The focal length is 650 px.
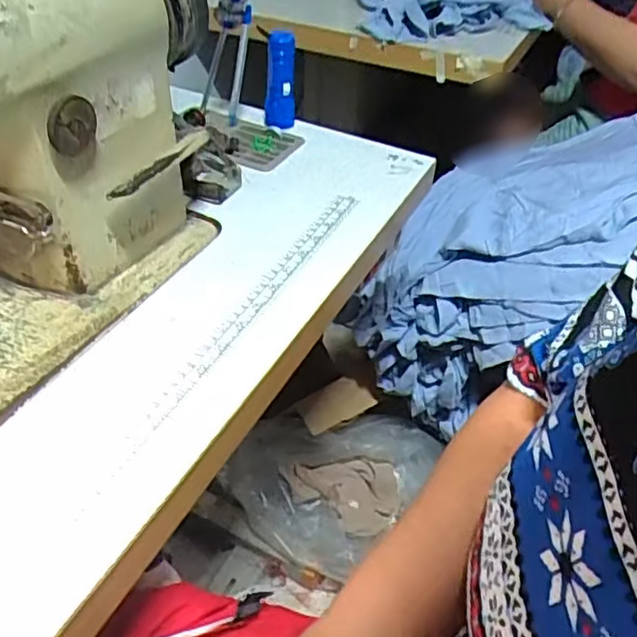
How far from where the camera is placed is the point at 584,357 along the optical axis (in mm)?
293

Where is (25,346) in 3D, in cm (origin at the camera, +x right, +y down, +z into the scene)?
(-20.0, 1.9, 44.2)

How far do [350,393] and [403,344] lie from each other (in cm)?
22.1

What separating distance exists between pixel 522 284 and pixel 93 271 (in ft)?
1.711

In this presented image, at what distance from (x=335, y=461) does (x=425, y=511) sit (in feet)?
2.611

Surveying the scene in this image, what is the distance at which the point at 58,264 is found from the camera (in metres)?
0.467

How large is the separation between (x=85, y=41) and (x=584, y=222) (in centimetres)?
57.5

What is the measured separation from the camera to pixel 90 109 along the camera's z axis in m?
0.416

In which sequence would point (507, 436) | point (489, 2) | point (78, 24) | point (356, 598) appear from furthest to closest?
point (489, 2) > point (78, 24) > point (507, 436) > point (356, 598)

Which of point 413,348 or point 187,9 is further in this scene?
point 413,348

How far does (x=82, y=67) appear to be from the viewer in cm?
40.3

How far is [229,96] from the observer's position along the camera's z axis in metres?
0.784

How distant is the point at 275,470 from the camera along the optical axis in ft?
3.600

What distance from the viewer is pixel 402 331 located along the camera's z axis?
0.953 meters

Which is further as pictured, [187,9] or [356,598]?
[187,9]

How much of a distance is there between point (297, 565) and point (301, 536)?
0.165 feet

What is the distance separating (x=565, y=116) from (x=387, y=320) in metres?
0.511

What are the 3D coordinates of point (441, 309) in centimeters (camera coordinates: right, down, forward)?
(16.8, -1.2, 88.0)

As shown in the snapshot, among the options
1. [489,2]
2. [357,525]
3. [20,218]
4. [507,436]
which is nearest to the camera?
[507,436]

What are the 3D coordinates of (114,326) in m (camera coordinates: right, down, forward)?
(-0.145, 0.005, 0.459)

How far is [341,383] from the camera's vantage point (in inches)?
45.48

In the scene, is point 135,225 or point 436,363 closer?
point 135,225

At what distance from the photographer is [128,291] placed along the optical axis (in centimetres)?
49.3
